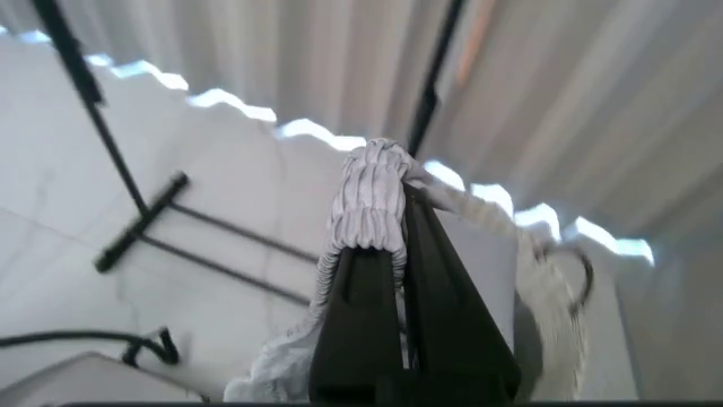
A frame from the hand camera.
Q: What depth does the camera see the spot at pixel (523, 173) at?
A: 1.34 m.
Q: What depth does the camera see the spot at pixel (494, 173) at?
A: 1.39 m.
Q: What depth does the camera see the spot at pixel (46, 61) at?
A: 1.49 m.
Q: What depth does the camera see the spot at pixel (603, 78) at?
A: 1.02 m.
